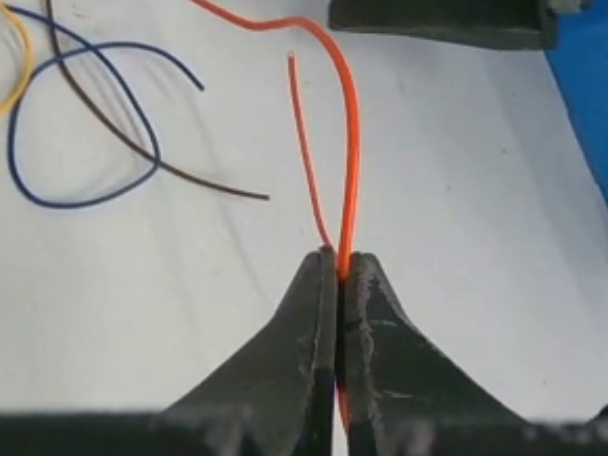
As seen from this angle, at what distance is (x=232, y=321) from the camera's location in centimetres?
30.6

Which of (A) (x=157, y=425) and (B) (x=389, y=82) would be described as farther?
(B) (x=389, y=82)

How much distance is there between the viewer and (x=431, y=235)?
1.162 ft

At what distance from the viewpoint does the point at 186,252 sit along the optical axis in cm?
30.0

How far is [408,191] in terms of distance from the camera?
0.351 metres

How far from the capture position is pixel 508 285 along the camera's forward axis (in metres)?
0.374

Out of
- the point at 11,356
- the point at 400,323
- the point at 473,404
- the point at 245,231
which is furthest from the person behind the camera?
the point at 245,231

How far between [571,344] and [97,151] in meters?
0.240

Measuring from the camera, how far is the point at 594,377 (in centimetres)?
39.5

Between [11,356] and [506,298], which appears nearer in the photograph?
[11,356]

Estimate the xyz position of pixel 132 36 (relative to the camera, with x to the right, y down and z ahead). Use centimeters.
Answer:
(-6.2, -7.0, 29.7)

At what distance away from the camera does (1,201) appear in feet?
0.887

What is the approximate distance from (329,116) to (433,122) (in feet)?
0.179

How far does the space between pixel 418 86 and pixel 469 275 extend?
0.284 feet

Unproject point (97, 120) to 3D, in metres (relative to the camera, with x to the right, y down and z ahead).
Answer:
(-0.072, -0.038, 0.288)

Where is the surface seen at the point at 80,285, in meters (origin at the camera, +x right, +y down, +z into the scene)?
(-0.075, 0.019, 0.281)

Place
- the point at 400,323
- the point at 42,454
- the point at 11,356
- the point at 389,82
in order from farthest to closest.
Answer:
the point at 389,82 > the point at 11,356 > the point at 400,323 > the point at 42,454

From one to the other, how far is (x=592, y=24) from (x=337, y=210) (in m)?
0.151

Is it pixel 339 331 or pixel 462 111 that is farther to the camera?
pixel 462 111

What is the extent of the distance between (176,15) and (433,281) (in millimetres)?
153

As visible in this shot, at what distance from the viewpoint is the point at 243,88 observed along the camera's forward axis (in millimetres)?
317

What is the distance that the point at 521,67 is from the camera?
391 mm

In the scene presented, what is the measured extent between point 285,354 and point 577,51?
32.8 centimetres
